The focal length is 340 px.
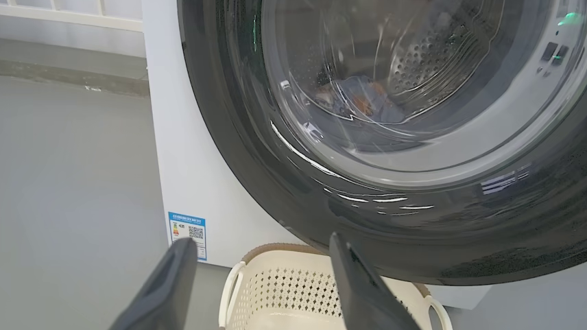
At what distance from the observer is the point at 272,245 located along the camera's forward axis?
0.520m

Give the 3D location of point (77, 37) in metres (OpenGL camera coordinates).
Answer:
(-0.848, 0.499, -1.267)

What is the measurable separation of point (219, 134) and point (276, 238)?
0.712 ft

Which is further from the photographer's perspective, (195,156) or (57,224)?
(57,224)

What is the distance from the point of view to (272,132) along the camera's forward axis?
429mm

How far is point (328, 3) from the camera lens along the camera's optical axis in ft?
1.289

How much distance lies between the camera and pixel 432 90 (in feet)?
1.413

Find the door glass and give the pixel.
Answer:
[360, 99]

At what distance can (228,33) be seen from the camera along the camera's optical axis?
1.219ft

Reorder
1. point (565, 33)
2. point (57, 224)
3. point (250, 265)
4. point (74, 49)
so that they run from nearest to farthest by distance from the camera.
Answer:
point (565, 33)
point (250, 265)
point (57, 224)
point (74, 49)

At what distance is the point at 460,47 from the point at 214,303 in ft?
1.725

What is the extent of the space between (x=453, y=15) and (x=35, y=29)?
1523 mm

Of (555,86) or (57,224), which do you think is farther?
(57,224)

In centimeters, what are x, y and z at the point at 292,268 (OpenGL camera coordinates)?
(-0.4, -17.0, -53.8)

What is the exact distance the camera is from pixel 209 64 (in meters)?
0.378

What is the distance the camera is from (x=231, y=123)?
0.416m

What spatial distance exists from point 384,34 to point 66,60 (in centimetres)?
126.5

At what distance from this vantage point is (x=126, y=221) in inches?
27.29
